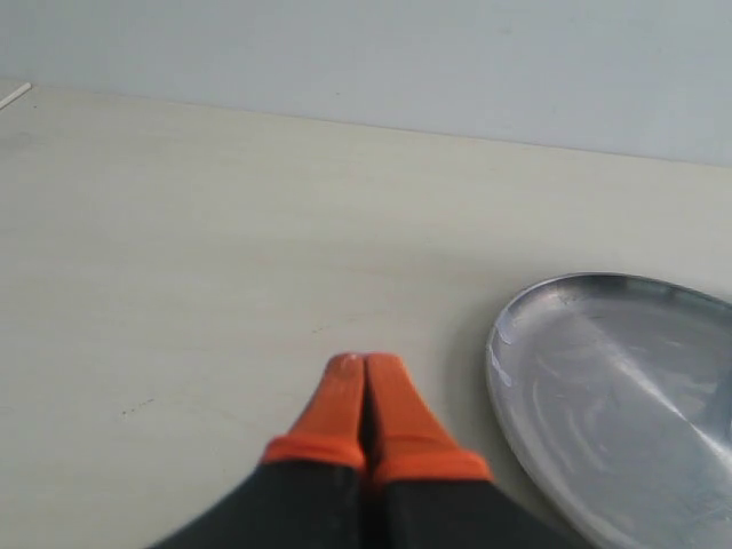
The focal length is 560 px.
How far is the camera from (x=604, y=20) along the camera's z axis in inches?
23.27

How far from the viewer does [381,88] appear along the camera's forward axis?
637mm

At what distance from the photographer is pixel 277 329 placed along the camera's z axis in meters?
0.367

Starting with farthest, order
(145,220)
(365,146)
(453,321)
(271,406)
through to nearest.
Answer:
(365,146), (145,220), (453,321), (271,406)

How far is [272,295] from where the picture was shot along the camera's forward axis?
1.294 feet

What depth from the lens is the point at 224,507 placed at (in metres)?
0.065

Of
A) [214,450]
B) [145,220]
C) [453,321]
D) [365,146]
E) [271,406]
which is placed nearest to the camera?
[214,450]

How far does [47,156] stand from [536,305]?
1.454 ft

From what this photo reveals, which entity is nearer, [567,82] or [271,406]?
[271,406]

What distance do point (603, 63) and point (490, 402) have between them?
44.4 centimetres

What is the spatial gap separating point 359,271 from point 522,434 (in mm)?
169

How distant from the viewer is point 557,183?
59.0 centimetres

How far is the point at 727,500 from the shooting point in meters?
0.298

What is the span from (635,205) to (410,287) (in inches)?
11.43

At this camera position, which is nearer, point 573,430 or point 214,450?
point 214,450

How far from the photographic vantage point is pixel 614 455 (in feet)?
1.028

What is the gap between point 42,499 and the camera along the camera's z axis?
10.29 inches

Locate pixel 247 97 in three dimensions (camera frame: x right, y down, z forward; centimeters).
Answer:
(-13.3, -17.3, 64.5)

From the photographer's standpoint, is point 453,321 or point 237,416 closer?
point 237,416

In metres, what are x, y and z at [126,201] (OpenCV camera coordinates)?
(-0.196, -0.039, 0.469)

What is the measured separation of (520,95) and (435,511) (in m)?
0.631

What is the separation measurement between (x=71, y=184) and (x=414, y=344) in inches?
12.74

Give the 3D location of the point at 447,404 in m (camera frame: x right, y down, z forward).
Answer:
(0.050, 0.091, 0.333)
